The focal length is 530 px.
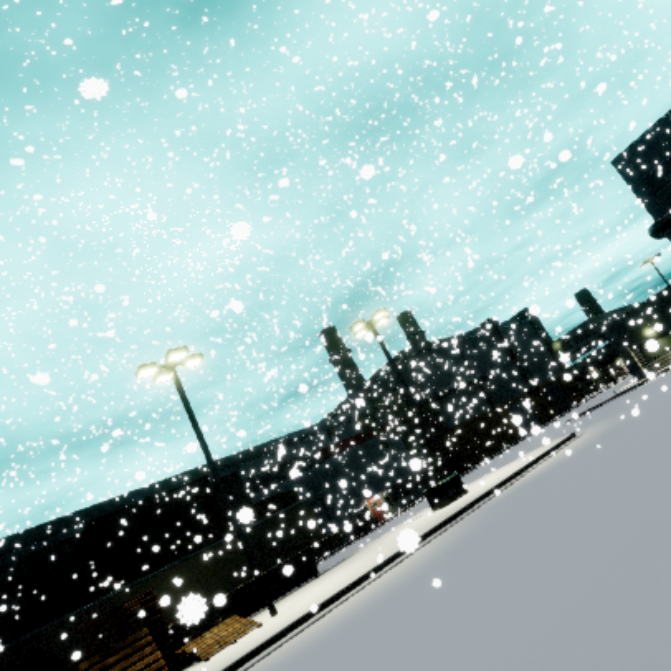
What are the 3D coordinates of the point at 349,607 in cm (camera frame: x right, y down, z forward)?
(43, 664, 1301)

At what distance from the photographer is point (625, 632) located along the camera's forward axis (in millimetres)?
3946

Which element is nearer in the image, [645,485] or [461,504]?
[645,485]

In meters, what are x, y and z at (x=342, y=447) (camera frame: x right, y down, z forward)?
(1.08, 11.00, 52.18)

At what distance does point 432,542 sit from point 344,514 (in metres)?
33.9

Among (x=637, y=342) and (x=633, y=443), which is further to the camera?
(x=637, y=342)

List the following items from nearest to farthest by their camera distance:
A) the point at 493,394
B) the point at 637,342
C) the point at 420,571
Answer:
the point at 420,571 < the point at 637,342 < the point at 493,394

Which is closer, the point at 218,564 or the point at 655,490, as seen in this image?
the point at 655,490

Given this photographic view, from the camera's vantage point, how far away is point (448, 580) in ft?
31.3

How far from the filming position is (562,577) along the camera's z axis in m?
6.03

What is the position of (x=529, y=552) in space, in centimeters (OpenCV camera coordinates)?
(311, 345, 808)

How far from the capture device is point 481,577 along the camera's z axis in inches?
328

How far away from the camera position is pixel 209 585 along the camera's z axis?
2581 centimetres

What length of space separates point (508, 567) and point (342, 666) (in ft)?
9.40

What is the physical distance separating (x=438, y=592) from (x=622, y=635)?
220 inches

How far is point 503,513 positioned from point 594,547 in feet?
25.5

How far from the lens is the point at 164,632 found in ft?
58.2

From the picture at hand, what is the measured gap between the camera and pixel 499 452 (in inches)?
2321

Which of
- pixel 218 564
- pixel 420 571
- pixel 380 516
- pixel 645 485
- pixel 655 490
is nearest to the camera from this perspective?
pixel 655 490

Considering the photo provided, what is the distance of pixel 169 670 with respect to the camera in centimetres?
1810

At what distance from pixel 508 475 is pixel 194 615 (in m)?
20.0

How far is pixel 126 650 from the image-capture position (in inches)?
663

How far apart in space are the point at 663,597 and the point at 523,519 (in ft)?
24.6
